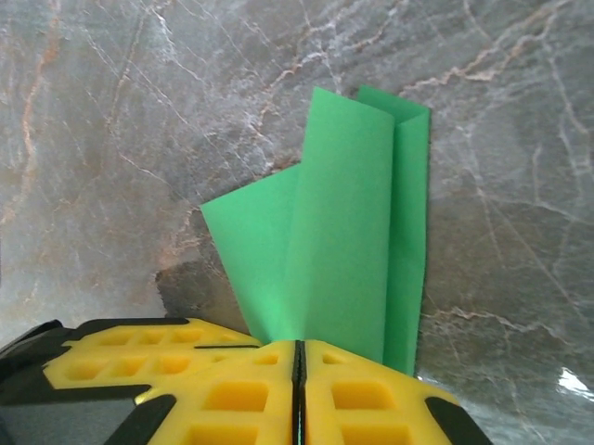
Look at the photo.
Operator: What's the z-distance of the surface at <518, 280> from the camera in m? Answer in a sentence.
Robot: From where the picture was taken, the surface at <518, 280> is about 0.071 m away.
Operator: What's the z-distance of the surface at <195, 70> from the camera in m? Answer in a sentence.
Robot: From where the picture was taken, the surface at <195, 70> is about 0.105 m away.
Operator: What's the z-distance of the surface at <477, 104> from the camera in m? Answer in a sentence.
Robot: From where the picture was taken, the surface at <477, 104> is about 0.067 m away.
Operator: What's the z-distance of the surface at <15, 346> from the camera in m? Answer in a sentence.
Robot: From where the picture was taken, the surface at <15, 346> is about 0.125 m away.
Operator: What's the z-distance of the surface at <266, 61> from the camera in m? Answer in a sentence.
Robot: From where the picture was taken, the surface at <266, 61> is about 0.090 m away.
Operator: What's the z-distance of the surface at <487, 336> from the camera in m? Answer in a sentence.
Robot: From where the picture was taken, the surface at <487, 336> is about 0.078 m away.
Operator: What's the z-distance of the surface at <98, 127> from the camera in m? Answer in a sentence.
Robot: The surface at <98, 127> appears at a camera distance of 0.143 m.
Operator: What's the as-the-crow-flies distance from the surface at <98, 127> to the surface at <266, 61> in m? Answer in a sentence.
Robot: The surface at <98, 127> and the surface at <266, 61> sit about 0.089 m from each other.
